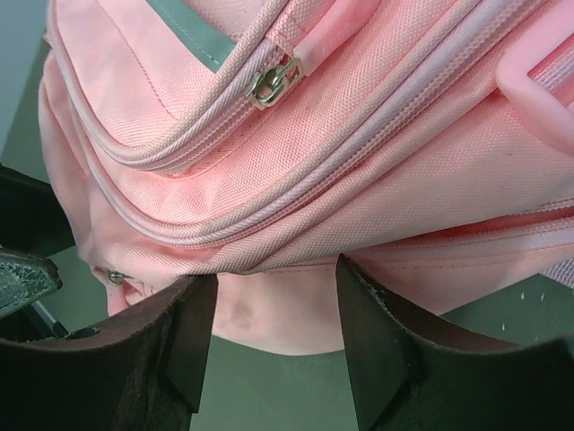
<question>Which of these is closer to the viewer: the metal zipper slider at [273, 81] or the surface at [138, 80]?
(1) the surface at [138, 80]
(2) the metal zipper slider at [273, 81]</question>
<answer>2</answer>
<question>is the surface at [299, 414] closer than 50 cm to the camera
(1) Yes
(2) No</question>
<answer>1</answer>
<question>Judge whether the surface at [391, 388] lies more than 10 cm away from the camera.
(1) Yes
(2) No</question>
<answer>2</answer>
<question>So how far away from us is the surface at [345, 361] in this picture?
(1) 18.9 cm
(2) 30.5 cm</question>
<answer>1</answer>
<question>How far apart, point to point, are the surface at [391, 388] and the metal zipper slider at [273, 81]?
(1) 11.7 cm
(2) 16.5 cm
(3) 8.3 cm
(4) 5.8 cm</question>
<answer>3</answer>
